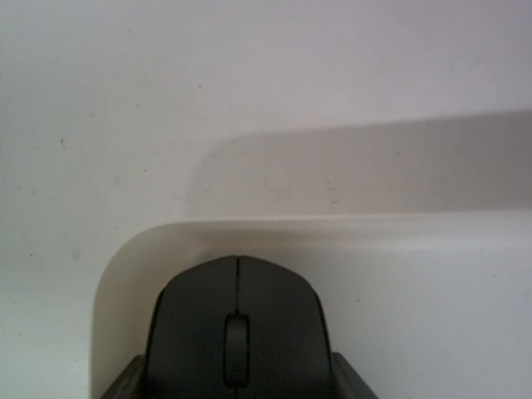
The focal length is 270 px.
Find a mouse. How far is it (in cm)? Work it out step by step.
Pixel: (239, 396)
Endpoints: (145, 356), (331, 356)
Size in pixels = 331 − 145 = 186 px
Physical size ≈ 5.3 cm
Distance from the camera = focal length × physical size ÷ size in pixels = 270 × 5.3 ÷ 186 = 7.7 cm
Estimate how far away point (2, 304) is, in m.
0.139
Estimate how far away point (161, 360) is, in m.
0.077
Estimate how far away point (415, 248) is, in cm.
9.9
